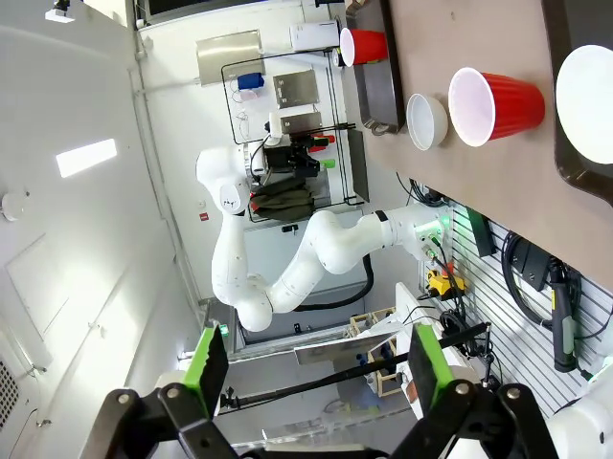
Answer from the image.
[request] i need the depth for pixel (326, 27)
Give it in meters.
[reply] 2.732 meters
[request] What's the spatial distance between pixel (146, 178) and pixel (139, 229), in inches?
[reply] 23.3 inches
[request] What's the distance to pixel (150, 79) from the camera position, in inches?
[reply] 124.0 inches
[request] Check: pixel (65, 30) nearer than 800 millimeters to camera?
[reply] No
